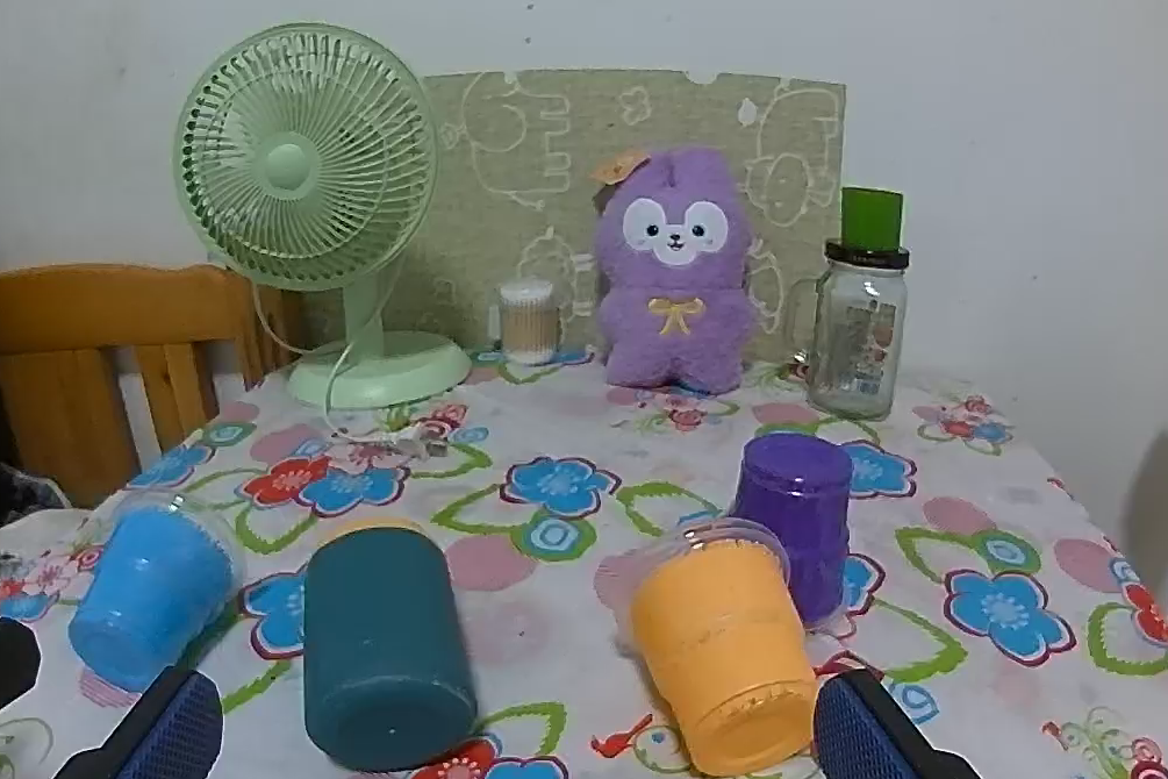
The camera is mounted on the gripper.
Operator: Which is smaller in real life, the purple plush at pixel column 673, row 243 or the orange cup at pixel column 718, row 631?
Robot: the orange cup
Operator: The blue cup at pixel column 163, row 569 is the target. Does the green fan at pixel column 305, row 149 need to go farther from the camera or closer to it to reach it? Answer with one word.
Robot: closer
Operator: To get the orange cup at pixel column 718, row 631 over to the blue cup at pixel column 163, row 569, would it have to go right or left in the image?
Robot: left
Operator: For horizontal centring in the photo, must the green fan at pixel column 305, row 149 travel left or right?
Robot: right
Operator: What horizontal direction, left or right, takes the purple plush at pixel column 673, row 243 to the green fan at pixel column 305, row 149 in this picture?
Robot: left
Operator: Relative to the photo, should the green fan at pixel column 305, row 149 be pushed down or up so it arrives at the blue cup at pixel column 163, row 569?
Robot: down
Operator: Along the camera's depth axis, is the purple plush at pixel column 673, row 243 closer or farther than the orange cup at pixel column 718, row 631?
Robot: farther
Operator: which way does the purple plush at pixel column 673, row 243 move in the image to get to the blue cup at pixel column 163, row 569, up or down?
Robot: down
